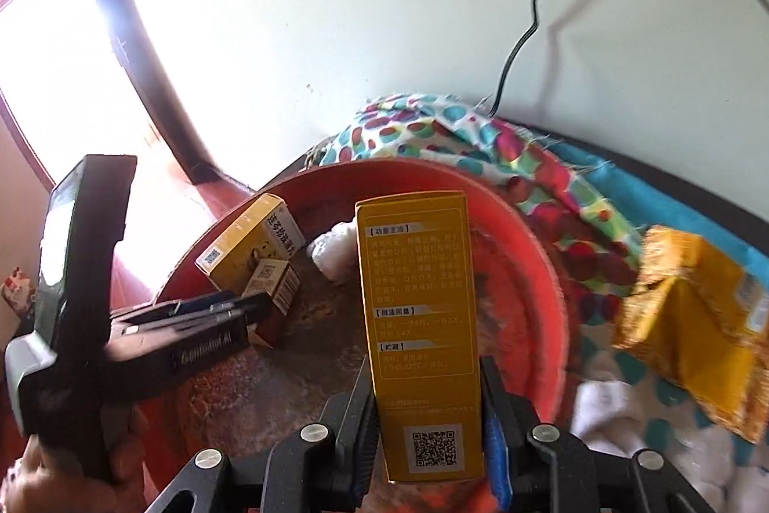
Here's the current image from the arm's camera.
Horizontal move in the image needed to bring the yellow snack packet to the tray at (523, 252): left.
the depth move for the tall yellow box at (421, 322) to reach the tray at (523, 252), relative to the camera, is farther
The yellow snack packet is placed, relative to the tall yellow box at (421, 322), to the right in this shot.
